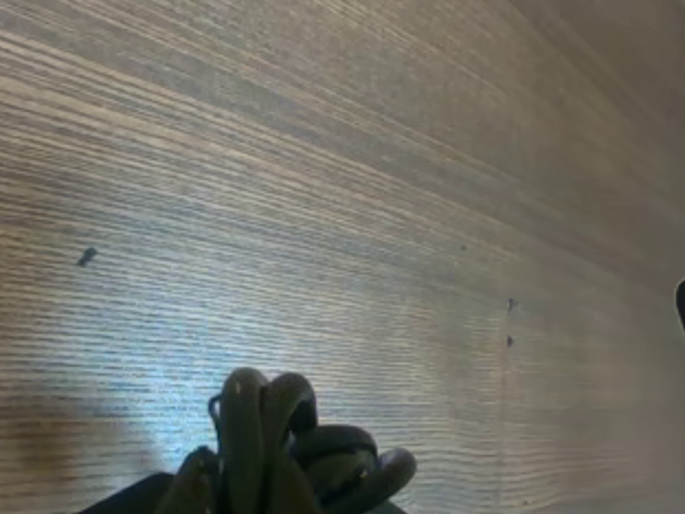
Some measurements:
1. Which has more distance from the camera: the spot at x=538, y=471 or the spot at x=422, y=455? Format: JSON
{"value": "spot at x=538, y=471"}
2. depth of the spot at x=508, y=455
Report lengths in cm. Format: JSON
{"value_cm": 36.8}
3. From the viewpoint of this shot, is the spot at x=528, y=365 under 90 centimetres away? Format: JSON
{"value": true}
4. Of the spot at x=152, y=84 and the spot at x=440, y=323, which sits deeper in the scene? Format: JSON
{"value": "spot at x=440, y=323"}
5. depth of the spot at x=143, y=58
Report lengths in cm. Format: JSON
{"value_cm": 21.0}
6. Please give distance of the spot at x=422, y=455 from the spot at x=440, y=323. Report lengths in cm. Format: JSON
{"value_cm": 5.7}
